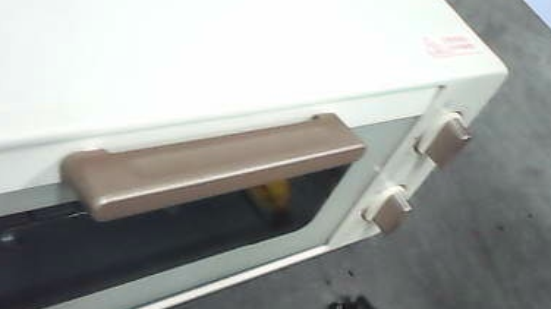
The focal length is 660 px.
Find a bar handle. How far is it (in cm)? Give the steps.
Location: (214, 166)
Opposite edges: (209, 138), (218, 195)
Size in pixels = √((218 − 209)² + (195 − 138)²) = 58 px
Real size ≈ 2.5 cm
Depth = focal length × real size / size in pixels = 660 × 2.5 / 58 = 28.4 cm
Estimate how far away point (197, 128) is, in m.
0.276
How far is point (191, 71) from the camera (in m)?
0.289
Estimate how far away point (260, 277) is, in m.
0.492
